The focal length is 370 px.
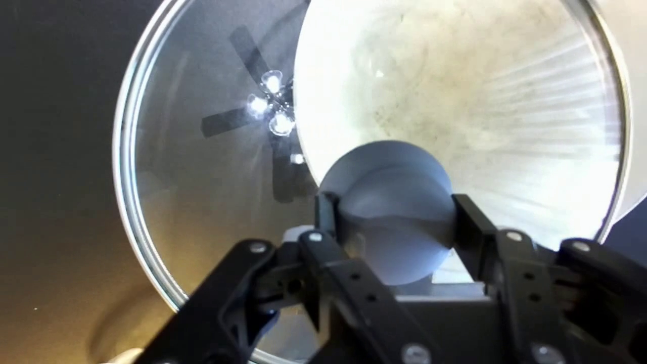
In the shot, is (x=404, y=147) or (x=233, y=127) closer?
(x=404, y=147)

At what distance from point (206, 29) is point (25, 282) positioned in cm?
34.5

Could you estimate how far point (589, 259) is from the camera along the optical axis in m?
0.112

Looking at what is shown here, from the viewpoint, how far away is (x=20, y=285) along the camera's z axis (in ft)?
1.337

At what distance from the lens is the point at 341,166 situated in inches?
6.46

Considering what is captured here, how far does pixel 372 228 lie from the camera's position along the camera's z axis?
14.7 cm

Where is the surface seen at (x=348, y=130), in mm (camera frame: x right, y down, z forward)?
(19, -45, 311)

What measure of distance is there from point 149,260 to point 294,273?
0.388 ft

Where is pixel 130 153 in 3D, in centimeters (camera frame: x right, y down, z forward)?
(-9.6, -1.5, 18.3)

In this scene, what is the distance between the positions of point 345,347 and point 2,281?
48.9cm

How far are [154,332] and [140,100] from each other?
340 mm

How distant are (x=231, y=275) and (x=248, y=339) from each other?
1.8 centimetres

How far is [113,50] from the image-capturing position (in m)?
0.316

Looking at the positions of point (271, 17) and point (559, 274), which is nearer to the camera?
point (559, 274)

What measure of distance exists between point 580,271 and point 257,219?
29.2 cm

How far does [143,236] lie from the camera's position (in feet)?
0.639

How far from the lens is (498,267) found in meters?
0.109

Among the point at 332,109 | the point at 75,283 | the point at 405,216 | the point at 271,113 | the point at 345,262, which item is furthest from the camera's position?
the point at 75,283

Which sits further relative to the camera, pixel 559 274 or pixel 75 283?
pixel 75 283

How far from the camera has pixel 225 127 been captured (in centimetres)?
33.2

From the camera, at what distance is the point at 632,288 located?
0.323 ft

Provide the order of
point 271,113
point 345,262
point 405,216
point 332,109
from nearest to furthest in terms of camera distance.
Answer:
point 345,262 < point 405,216 < point 332,109 < point 271,113

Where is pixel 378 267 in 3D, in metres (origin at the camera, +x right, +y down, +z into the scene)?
(0.022, 0.034, 0.152)
